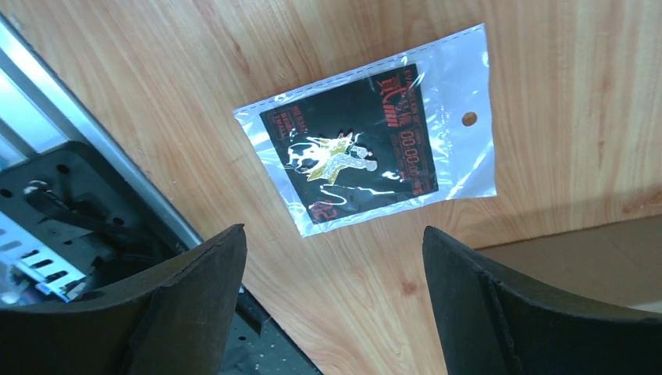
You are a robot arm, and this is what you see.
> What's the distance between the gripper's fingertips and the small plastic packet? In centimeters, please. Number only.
5.8
